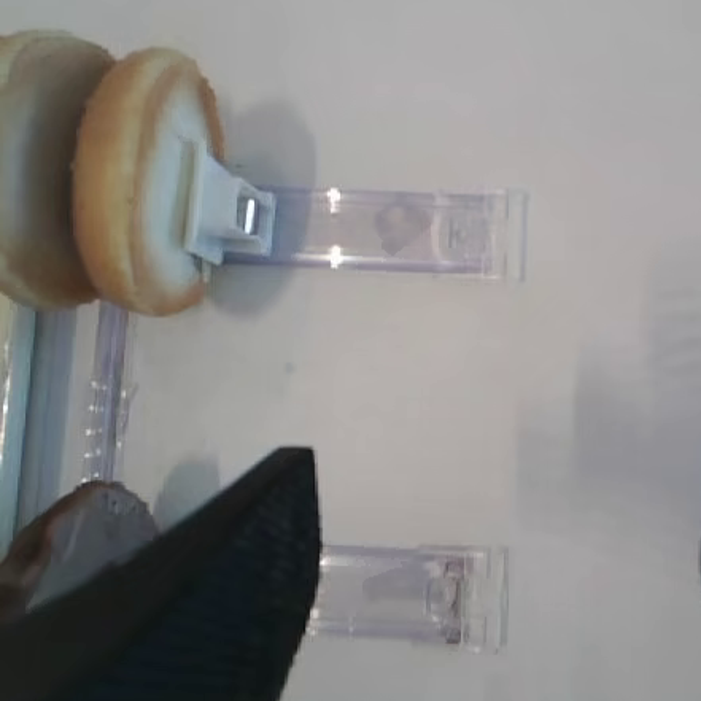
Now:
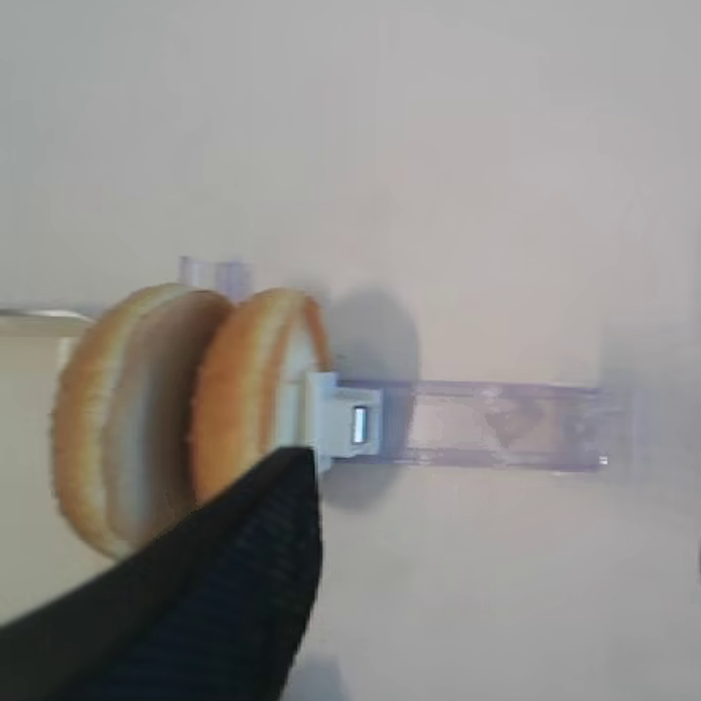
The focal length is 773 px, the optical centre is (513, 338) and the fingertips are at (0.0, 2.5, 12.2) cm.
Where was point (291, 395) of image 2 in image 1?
[176, 149]
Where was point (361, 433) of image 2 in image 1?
[250, 226]
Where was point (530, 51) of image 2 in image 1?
out of view
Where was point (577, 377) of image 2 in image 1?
[468, 189]
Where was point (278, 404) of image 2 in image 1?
[159, 140]
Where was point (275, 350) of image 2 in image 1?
[159, 84]
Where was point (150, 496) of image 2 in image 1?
[29, 216]
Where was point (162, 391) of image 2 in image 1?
[48, 119]
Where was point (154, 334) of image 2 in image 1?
[42, 63]
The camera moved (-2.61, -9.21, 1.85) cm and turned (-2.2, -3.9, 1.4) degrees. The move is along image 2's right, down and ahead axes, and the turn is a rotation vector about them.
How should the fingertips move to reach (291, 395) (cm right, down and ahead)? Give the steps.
In image 1: (176, 149)
Lens distortion: small
Without the rotation = (176, 149) rotated by (2.2, 3.9, -1.4) degrees = (229, 130)
Shift in y = 130 - 395 = -265 px
Pixels from centre = 130 - 338 = -208 px
Depth = (focal length * move down - pixels from centre * move ahead) / shift = (773 * (-9.21) - (-208) * 1.85) / (-265) = (-7119.33 - (-384.8)) / (-265) = -6734.53 / (-265) = 25.4 cm
Right of the camera = (x - centre x) * depth / focal length = (291 - 513) * 25.4 / 773 = -7.3 cm
Down from the camera = (y - centre y) * depth / focal length = (395 - 338) * 25.4 / 773 = 1.9 cm
From the fingertips = (right, down, depth) - fingertips = (-7.3, 1.9, 25.4) - (0.0, 2.5, 12.2) = (-7.3, -0.6, 13.2) cm
If I closed now, would that point be between the fingertips? no
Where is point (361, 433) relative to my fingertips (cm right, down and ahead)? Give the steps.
In image 1: (250, 226)
Lens distortion: small
Without the rotation = (250, 226) rotated by (2.2, 3.9, -1.4) degrees = (303, 204)
Shift in y = 204 - 433 = -229 px
Pixels from centre = 204 - 338 = -134 px
Depth = (focal length * move down - pixels from centre * move ahead) / shift = (773 * (-9.21) - (-134) * 1.85) / (-229) = (-7119.33 - (-247.9)) / (-229) = -6871.43 / (-229) = 30.0 cm
Right of the camera = (x - centre x) * depth / focal length = (361 - 513) * 30.0 / 773 = -5.9 cm
Down from the camera = (y - centre y) * depth / focal length = (433 - 338) * 30.0 / 773 = 3.7 cm
From the fingertips = (right, down, depth) - fingertips = (-5.9, 3.7, 30.0) - (0.0, 2.5, 12.2) = (-5.9, 1.2, 17.8) cm
If I closed now, would that point be between the fingertips? no
